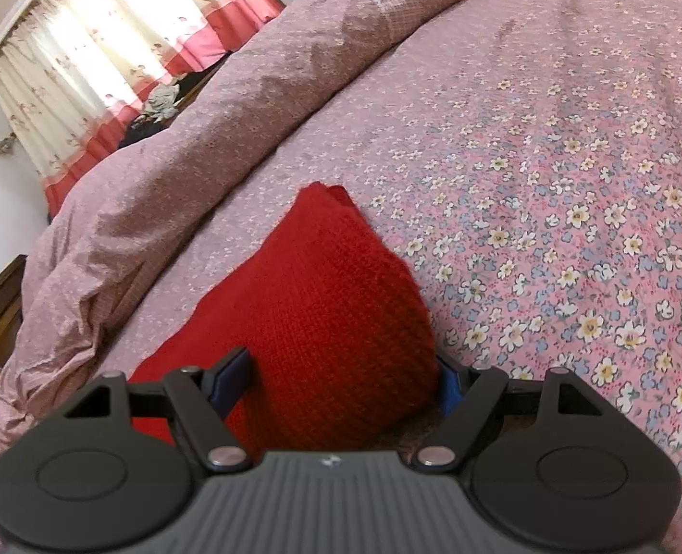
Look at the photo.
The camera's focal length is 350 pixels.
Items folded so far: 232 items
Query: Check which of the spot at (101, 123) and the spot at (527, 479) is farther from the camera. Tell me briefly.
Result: The spot at (101, 123) lies farther out.
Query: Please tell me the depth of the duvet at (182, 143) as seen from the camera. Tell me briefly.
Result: 1.6 feet from the camera.
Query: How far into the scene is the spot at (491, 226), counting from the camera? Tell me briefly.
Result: That's 0.5 feet.
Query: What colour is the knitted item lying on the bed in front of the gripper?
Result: The knitted item is red.
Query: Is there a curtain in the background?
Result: Yes, there is.
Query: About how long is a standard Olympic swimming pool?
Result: A standard Olympic swimming pool is 50 metres long.
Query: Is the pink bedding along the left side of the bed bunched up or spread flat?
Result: It is bunched up into a long roll.
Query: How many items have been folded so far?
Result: 232 items
